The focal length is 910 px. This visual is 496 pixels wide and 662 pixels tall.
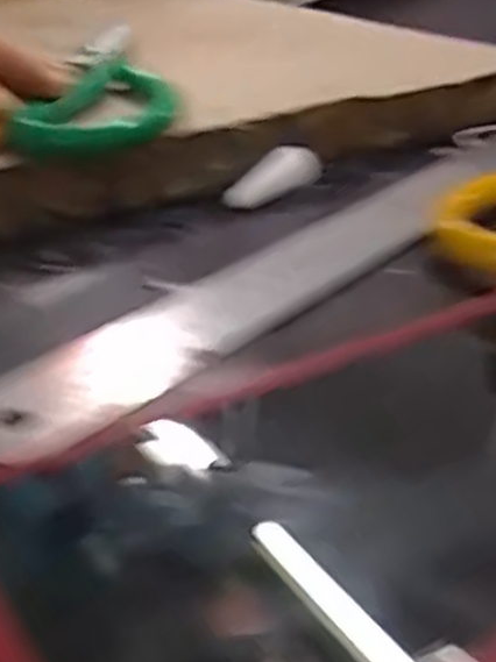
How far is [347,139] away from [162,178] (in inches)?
3.04

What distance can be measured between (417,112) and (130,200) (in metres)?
0.128

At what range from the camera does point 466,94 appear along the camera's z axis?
0.384 metres

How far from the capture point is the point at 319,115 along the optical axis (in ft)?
1.136

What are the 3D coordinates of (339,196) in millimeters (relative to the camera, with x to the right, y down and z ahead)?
(31, -47, 321)

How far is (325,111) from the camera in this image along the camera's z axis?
1.140 ft

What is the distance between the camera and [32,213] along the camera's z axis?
11.72 inches

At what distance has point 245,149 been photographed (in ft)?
1.076

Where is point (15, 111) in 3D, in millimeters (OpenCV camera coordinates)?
(-75, -71, 288)

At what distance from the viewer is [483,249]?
261 mm

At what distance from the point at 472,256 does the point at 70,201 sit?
0.435ft

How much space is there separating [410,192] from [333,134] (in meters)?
0.041

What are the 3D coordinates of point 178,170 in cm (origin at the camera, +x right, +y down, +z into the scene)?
(-2.5, -5.7, 32.3)

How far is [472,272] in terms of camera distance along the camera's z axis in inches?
10.21

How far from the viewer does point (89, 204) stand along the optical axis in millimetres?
310

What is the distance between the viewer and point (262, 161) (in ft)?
1.070
